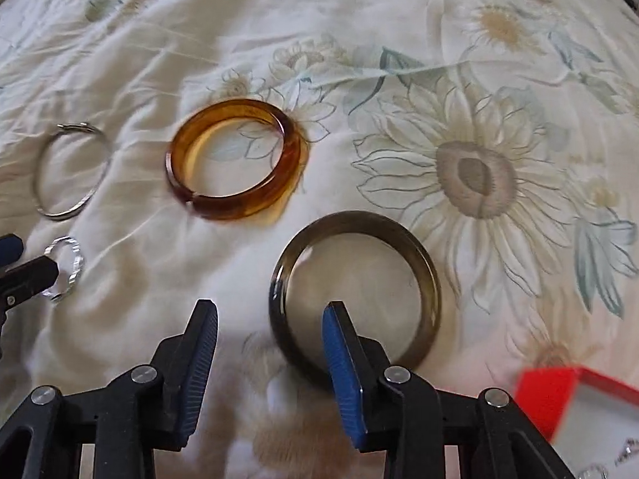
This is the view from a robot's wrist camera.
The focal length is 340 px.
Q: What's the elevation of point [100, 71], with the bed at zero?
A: Relative to the bed, the height of point [100, 71] is 22 mm.
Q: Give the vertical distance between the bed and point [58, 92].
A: Measured up from the bed, point [58, 92] is at 24 mm.
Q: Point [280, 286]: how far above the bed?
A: Measured up from the bed, point [280, 286] is at 16 mm.
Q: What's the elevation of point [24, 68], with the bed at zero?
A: Relative to the bed, the height of point [24, 68] is 17 mm.
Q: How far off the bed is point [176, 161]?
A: Relative to the bed, the height of point [176, 161] is 0 mm.
